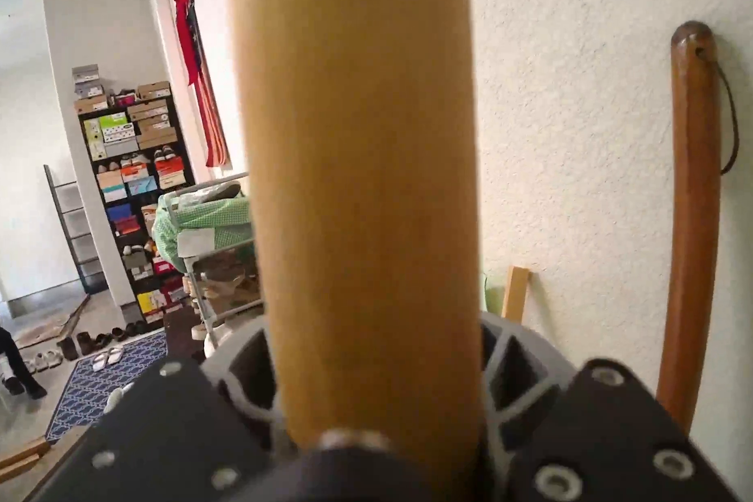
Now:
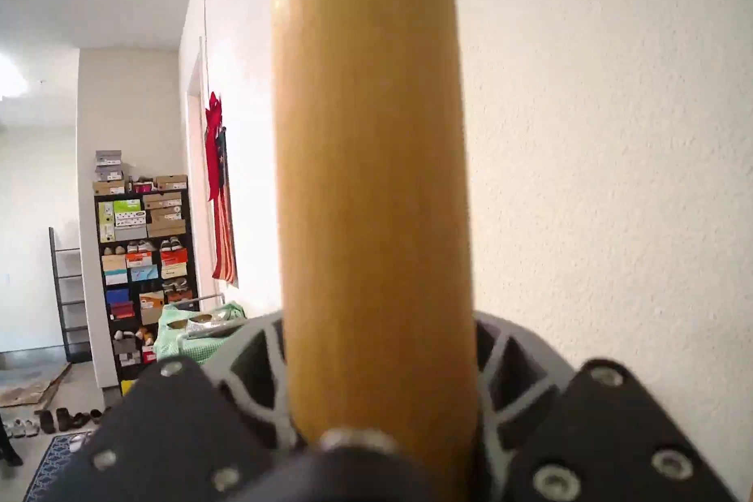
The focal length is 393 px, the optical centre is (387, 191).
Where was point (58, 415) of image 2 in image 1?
[79, 340]
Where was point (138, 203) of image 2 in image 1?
[124, 115]
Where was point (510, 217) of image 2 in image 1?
out of view
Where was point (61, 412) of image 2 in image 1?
[82, 337]
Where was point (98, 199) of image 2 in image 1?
[82, 118]
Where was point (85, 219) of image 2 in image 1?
[74, 143]
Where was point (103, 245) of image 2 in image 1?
[95, 163]
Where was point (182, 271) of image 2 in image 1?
[180, 179]
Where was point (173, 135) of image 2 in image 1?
[148, 42]
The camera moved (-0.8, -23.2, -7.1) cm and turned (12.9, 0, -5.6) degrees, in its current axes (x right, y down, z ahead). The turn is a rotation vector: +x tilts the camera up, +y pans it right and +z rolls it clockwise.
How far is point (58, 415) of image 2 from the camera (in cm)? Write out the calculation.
Same point in image 1: (79, 340)
Lens distortion: too large to triangulate
Depth ~ 276.5 cm
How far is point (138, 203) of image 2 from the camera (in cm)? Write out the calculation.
Same point in image 1: (124, 115)
Lens distortion: too large to triangulate
Depth ~ 323.8 cm
